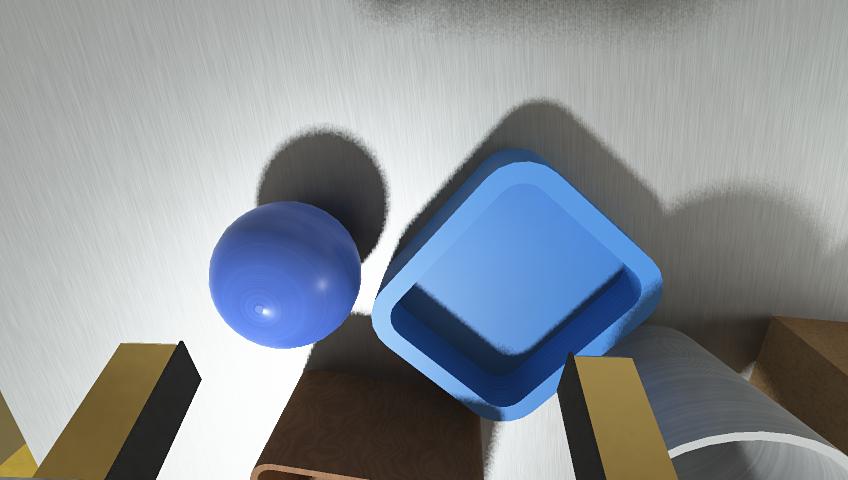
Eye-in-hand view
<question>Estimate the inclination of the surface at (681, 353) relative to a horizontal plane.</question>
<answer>81°.</answer>
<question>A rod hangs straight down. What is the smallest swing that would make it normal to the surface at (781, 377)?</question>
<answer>90°.</answer>
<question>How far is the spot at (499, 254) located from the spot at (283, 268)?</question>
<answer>3.5 inches.</answer>
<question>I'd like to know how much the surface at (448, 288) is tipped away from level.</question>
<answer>0°.</answer>
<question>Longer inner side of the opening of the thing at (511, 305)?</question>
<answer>3.1 inches.</answer>
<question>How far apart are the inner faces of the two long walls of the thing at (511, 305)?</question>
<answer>2.7 inches.</answer>
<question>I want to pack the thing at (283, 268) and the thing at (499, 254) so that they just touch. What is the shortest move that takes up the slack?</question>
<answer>0.3 inches.</answer>
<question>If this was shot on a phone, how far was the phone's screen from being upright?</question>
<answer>69°.</answer>
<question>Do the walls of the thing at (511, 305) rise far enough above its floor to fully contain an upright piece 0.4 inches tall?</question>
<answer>Yep.</answer>
